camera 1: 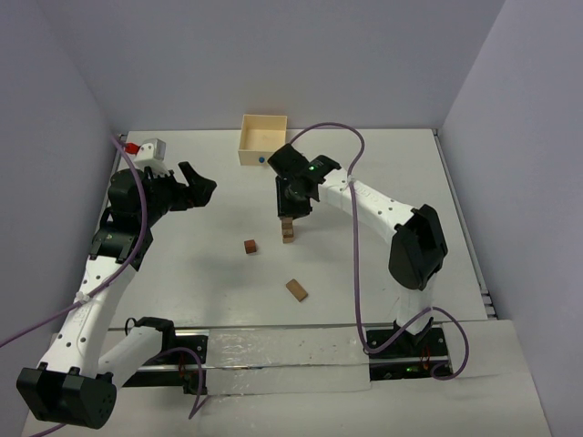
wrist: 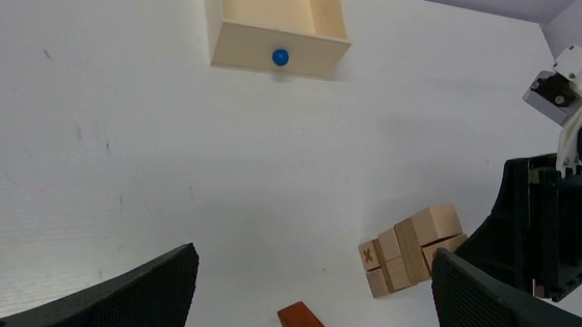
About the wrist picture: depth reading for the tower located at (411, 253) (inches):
15.4
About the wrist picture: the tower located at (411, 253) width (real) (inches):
2.4
